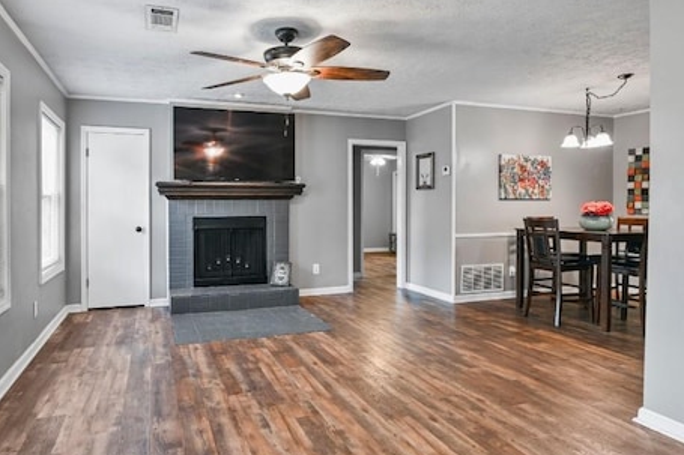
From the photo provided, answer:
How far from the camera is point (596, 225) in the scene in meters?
4.78

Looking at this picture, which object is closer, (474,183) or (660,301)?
(660,301)

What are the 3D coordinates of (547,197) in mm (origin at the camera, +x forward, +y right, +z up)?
(6291, 2702, 404)

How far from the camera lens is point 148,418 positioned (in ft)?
8.11

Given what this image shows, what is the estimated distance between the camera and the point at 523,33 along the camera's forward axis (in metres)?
3.48

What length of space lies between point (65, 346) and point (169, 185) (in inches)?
79.7

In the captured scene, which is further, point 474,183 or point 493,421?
point 474,183

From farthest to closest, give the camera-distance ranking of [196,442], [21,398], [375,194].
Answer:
[375,194] → [21,398] → [196,442]

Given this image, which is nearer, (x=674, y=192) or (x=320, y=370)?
(x=674, y=192)

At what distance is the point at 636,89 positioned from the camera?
17.1ft

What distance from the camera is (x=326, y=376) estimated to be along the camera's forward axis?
126 inches

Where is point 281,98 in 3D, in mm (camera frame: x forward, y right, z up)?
(5342, -739, 1552)

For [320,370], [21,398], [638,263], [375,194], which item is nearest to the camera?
[21,398]

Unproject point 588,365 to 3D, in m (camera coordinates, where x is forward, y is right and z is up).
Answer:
(3.59, 1.82, -1.03)

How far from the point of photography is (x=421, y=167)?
634 centimetres

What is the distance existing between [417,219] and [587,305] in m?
2.24

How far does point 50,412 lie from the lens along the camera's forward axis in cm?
248

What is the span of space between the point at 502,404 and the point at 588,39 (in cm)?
279

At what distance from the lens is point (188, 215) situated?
5236mm

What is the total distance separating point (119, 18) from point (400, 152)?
14.7 feet

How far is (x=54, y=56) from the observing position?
3.54 m

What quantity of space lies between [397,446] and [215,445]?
90cm

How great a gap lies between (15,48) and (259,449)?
3124mm
